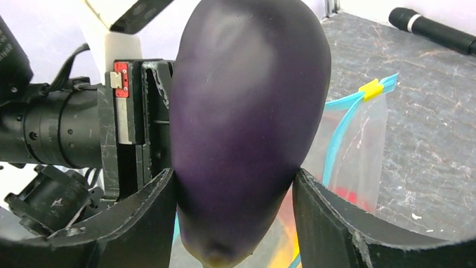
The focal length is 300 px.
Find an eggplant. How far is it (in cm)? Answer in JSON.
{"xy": [250, 86], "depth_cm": 10.9}
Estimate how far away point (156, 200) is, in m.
0.10
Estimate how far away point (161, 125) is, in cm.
19.8
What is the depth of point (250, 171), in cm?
12.3
